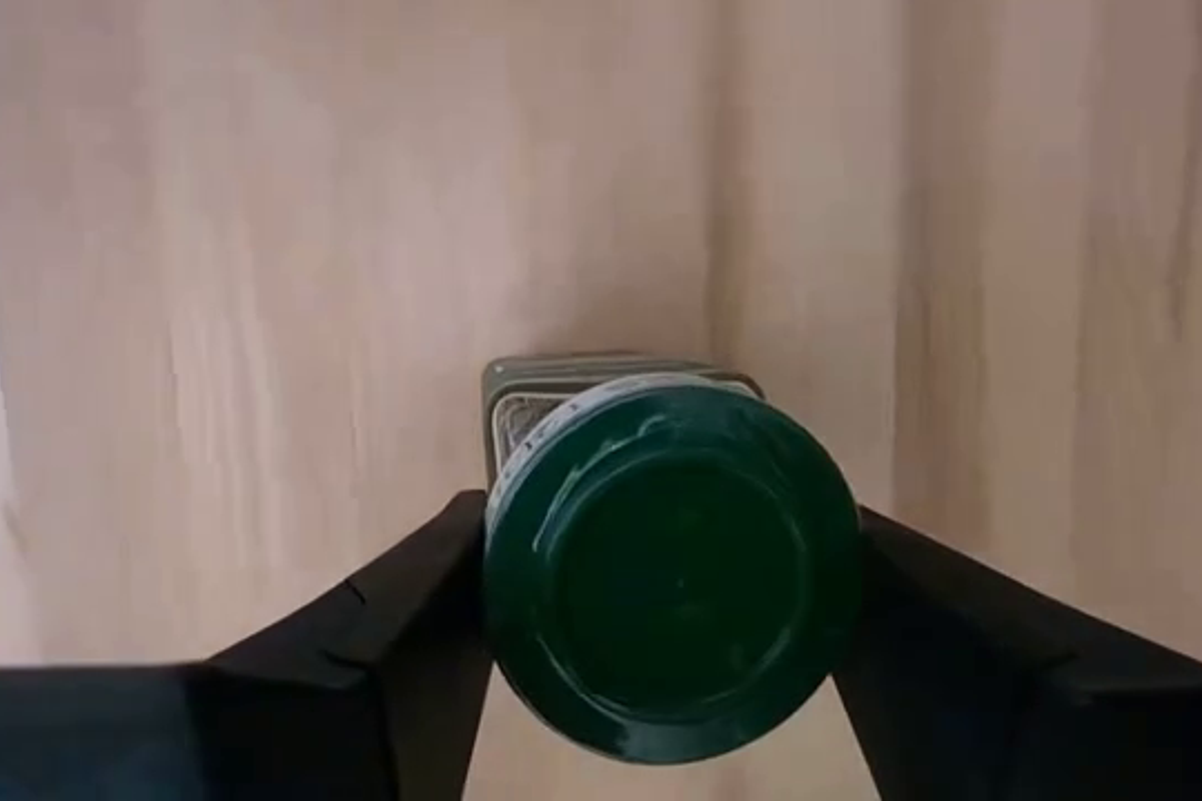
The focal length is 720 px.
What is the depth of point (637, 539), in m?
0.078
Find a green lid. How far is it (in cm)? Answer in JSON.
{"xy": [671, 590], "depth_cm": 7.9}
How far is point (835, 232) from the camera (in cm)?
17.4
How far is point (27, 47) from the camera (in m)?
0.173
